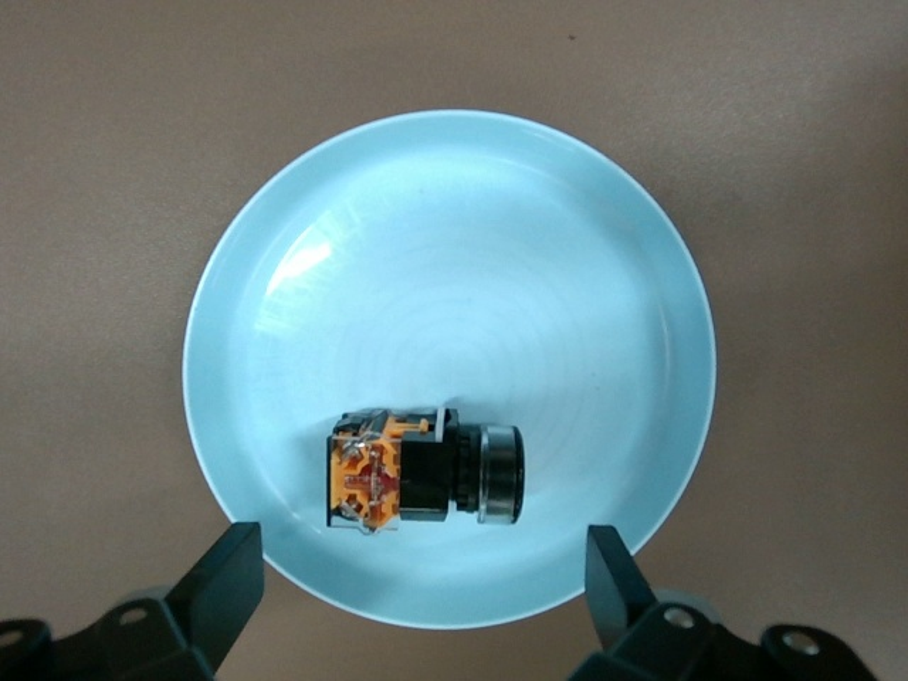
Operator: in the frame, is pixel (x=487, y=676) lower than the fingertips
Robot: Yes.
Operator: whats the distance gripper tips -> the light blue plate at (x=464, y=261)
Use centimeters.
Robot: 10 centimeters.
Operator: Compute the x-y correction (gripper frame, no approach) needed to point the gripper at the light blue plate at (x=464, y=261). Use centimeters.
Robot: Right 1 centimeter, up 9 centimeters.
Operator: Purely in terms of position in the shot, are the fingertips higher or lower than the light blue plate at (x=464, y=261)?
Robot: The fingertips are lower in the shot.
